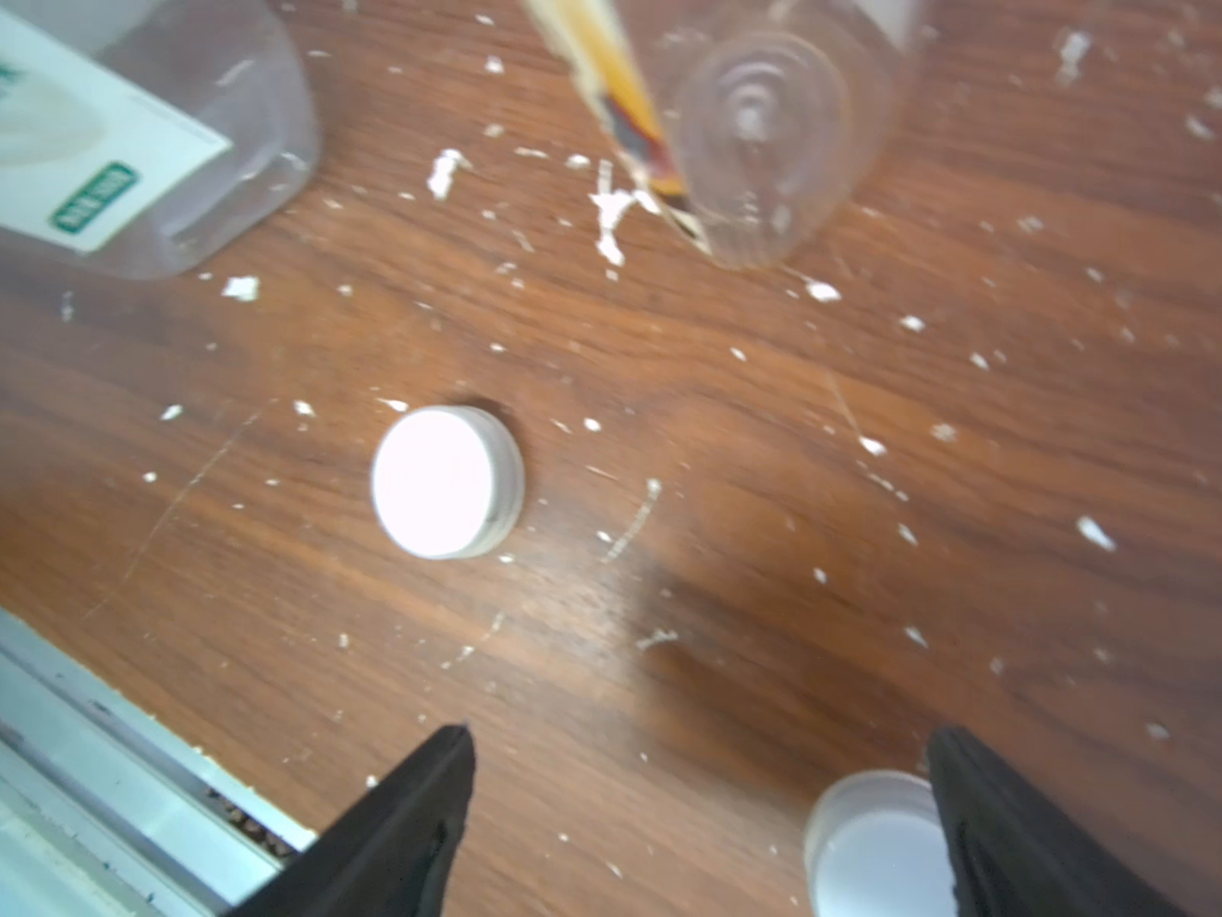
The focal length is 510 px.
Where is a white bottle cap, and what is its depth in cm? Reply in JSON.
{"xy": [447, 463], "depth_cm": 14.1}
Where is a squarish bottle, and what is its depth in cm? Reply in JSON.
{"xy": [121, 125], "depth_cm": 13.4}
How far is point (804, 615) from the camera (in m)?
0.13
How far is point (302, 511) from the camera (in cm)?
16.8
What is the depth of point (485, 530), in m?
0.14
